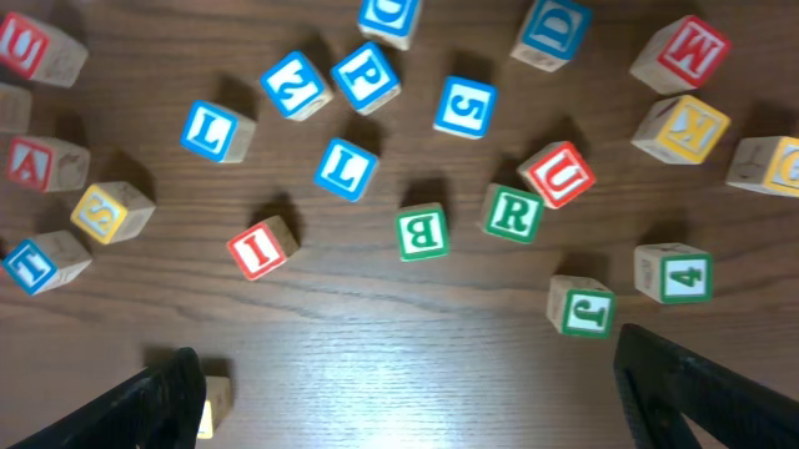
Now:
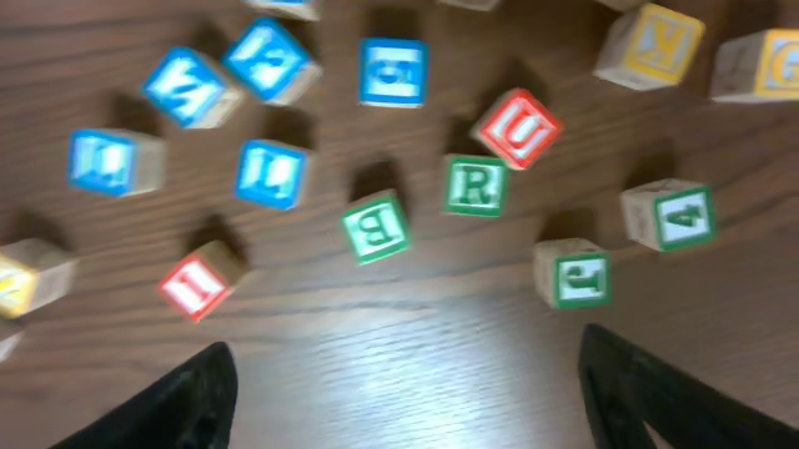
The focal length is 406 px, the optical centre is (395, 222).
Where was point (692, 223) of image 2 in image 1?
[692, 284]
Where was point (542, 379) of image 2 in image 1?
[534, 398]
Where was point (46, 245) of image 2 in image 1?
[135, 190]
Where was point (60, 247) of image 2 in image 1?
[145, 194]
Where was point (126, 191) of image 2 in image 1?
[222, 159]
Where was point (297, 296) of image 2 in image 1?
[337, 278]
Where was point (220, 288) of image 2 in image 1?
[277, 257]
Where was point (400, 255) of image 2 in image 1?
[437, 259]
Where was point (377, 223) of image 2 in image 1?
[424, 229]
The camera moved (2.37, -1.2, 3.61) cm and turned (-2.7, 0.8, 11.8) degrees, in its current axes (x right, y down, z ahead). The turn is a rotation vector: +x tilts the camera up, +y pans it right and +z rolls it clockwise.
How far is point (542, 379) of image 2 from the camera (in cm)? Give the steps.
In image 1: (534, 398)
Lens distortion: small
Corrected for the turn = (534, 398) rotated by (2.7, -0.8, -11.8) degrees = (556, 344)
Shift in y = 344 − 379 = -35 px
Pixels from centre = 344 − 222 = 122 px
Depth = (focal length × move down − pixels from centre × move ahead) ÷ shift = (406 × (-1.2) − 122 × 3.61) ÷ (-35) = (-487.2 − 440.42) ÷ (-35) = -927.62 ÷ (-35) = 26.5 cm
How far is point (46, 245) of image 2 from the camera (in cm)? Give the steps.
In image 1: (135, 190)
Lens distortion: small
Corrected for the turn = (135, 190) rotated by (2.7, -0.8, -11.8) degrees = (123, 226)
Shift in x = 123 − 46 = 77 px
Pixels from centre = 123 − 395 = -272 px
Depth = (focal length × move right − pixels from centre × move ahead) ÷ shift = (406 × 2.37 − (-272) × 3.61) ÷ 77 = (962.22 − (-981.92)) ÷ 77 = 1944.14 ÷ 77 = 25.2 cm
